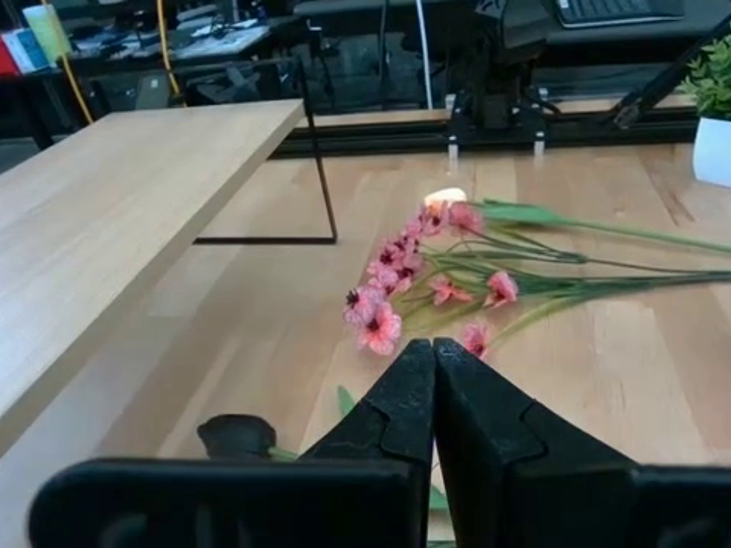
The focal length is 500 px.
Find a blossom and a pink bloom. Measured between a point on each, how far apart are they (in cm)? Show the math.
Blossom: pixel (446, 289), depth ≈ 39.1 cm
Pink bloom: pixel (378, 337), depth ≈ 34.5 cm
Offset across the image ≈ 6.3 cm
Depth offset = 39.1 - 34.5 = 4.6 cm
Straight-line distance = √(offset across the image² + depth offset²) = √(6.3² + 4.6²) = 7.8 cm
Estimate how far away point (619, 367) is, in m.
0.328
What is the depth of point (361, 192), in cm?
58.9
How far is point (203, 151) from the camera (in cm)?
34.4
